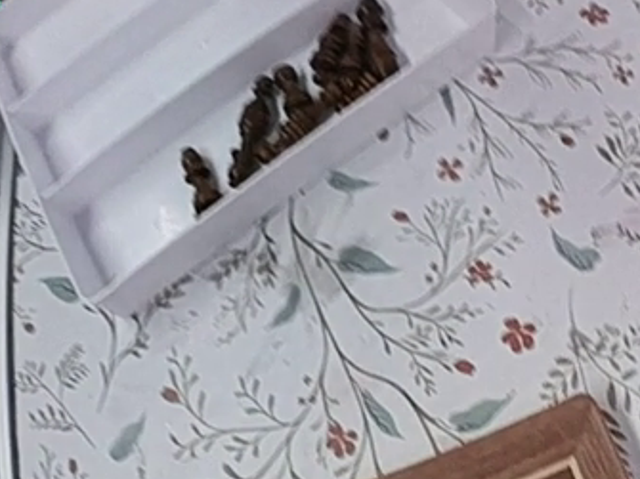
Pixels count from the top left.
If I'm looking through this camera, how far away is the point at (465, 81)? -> 0.348 metres.
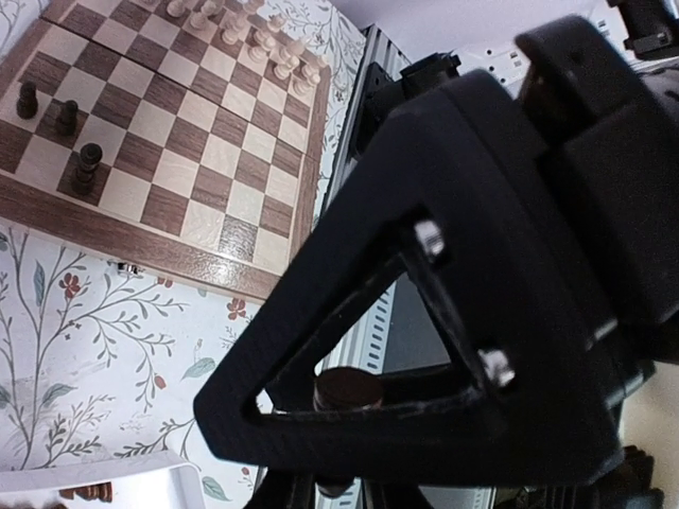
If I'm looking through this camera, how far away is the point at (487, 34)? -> 0.541 metres.
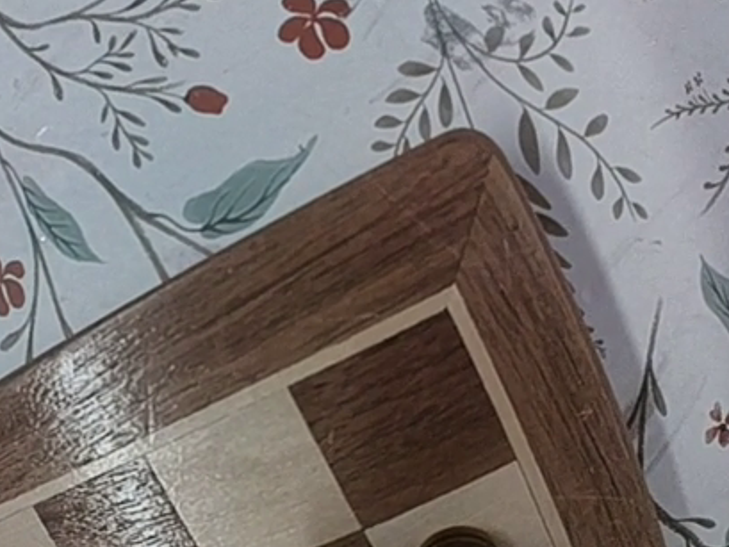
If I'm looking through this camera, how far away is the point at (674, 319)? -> 0.127 metres.
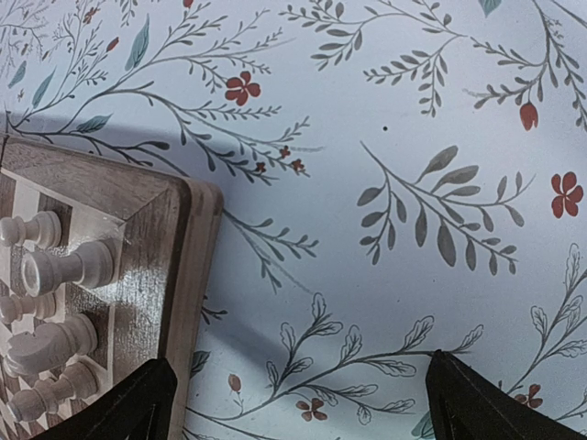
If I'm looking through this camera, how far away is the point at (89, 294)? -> 0.102 metres.
